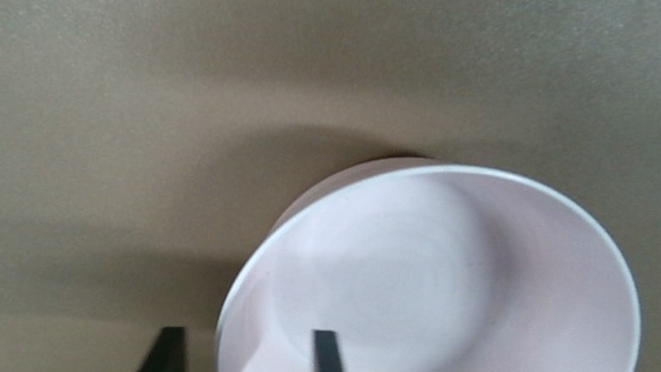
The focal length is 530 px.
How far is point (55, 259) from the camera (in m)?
0.178
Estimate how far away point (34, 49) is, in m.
0.157
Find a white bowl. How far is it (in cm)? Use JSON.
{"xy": [470, 289], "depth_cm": 18.4}
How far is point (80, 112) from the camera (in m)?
0.163
